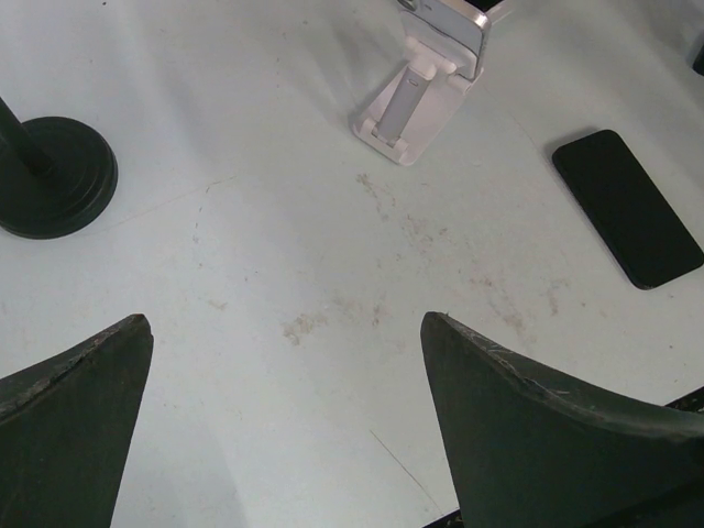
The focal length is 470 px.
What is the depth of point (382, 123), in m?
0.406
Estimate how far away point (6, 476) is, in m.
0.075
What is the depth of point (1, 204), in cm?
38.2
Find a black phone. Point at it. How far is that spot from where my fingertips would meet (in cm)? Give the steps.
Where the fingertips would meet: at (281, 321), depth ≈ 14.9 cm
Black phone: at (647, 237), depth ≈ 41.0 cm
Ahead = object depth − fingertip depth = 41.0 − 14.9 = 26.1 cm
Right of the fingertips ≈ 31.6 cm
Down from the fingertips ≈ -4.2 cm
Distance = √(ahead² + right² + down²) = √(26.1² + 31.6² + (-4.2)²) = 41.2 cm
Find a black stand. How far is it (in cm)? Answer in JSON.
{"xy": [47, 169], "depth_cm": 38.9}
